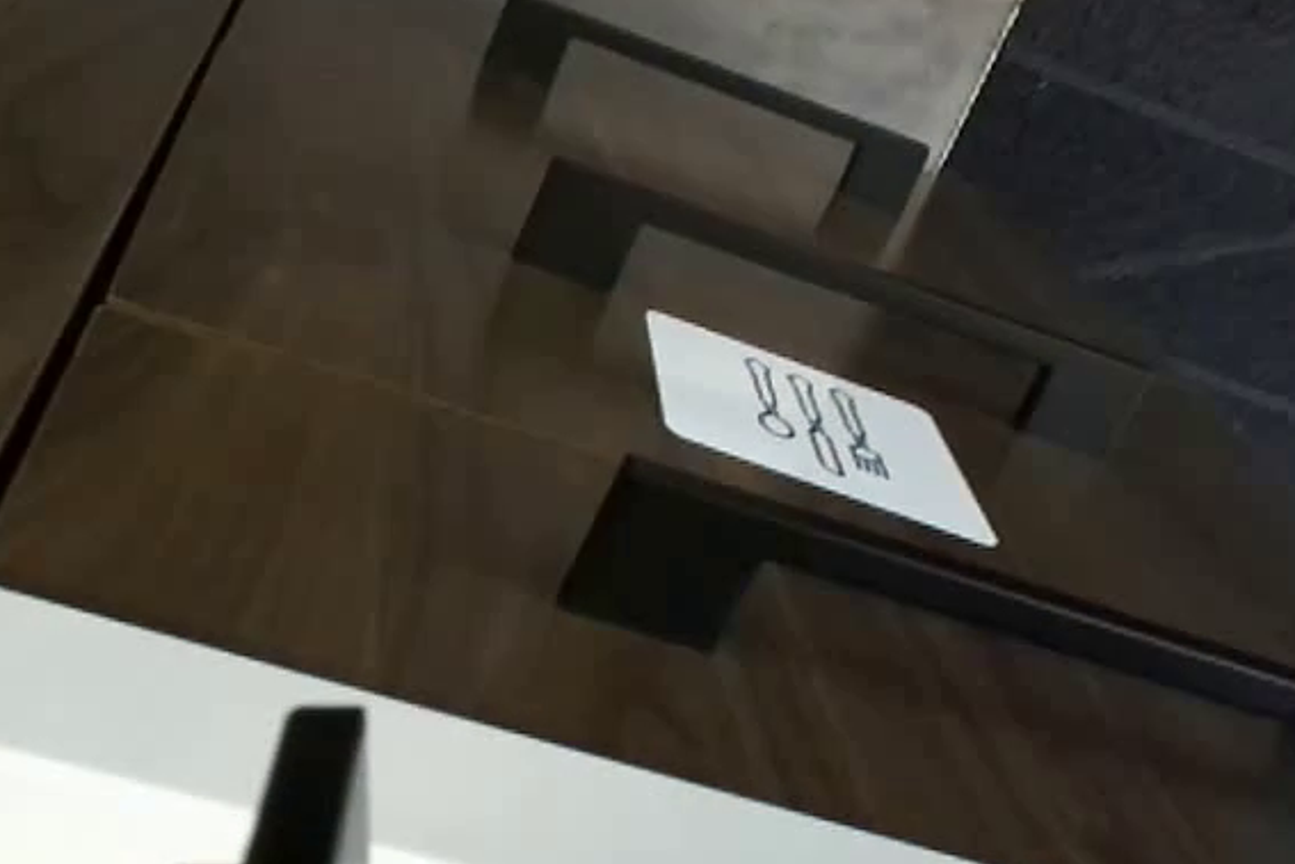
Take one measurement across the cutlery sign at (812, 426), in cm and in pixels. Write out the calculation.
Physical size ≈ 10.2 cm
Edges: (654, 369), (967, 483)
Apparent size = sqrt((967 - 654)^2 + (483 - 369)^2) = 333 px
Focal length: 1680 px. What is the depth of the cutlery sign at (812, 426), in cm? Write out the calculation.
Depth = focal length * physical size / apparent size = 1680 * 10.2 / 333 = 51.5 cm
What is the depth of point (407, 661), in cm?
31.2
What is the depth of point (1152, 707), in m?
0.406
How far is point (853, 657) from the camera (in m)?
0.375
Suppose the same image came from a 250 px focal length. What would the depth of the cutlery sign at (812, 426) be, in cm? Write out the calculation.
Depth = focal length * physical size / apparent size = 250 * 10.2 / 333 = 7.7 cm
